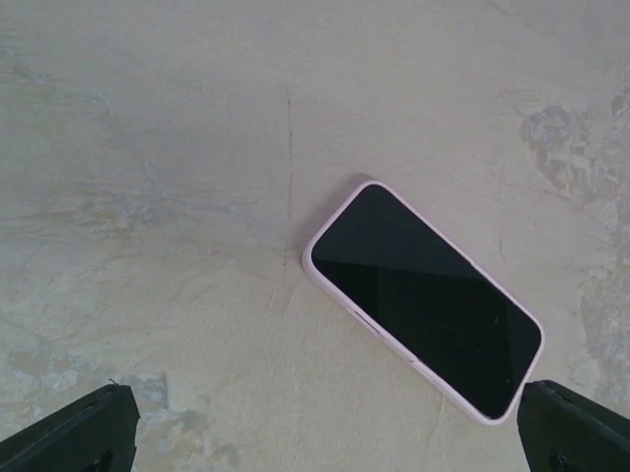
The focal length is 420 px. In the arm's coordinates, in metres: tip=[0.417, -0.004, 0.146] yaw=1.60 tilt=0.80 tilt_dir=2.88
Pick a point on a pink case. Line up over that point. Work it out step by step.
Pink case: at (311, 270)
Going straight down, the gripper lands at: (256, 400)
Gap right in the image ≈ 0.026 m
Gap up in the image ≈ 0.068 m
Image right, in the arm's axes = (cos(yaw), sin(yaw)) = (cos(1.60), sin(1.60)) = (-0.029, 1.000)
Image up, in the arm's axes = (-sin(yaw), cos(yaw)) = (-1.000, -0.029)
Move = gap right × image right + gap up × image up = 0.026 × (-0.029, 1.000) + 0.068 × (-1.000, -0.029) = (-0.069, 0.024) m
Goal = tip + move = (0.417, -0.004) + (-0.069, 0.024) = (0.348, 0.020) m
Distance to move = √((-0.069)² + 0.024²) = 0.073 m
Lined up before moving (within 0.02 m)? 0.073 ≥ 0.02, so no
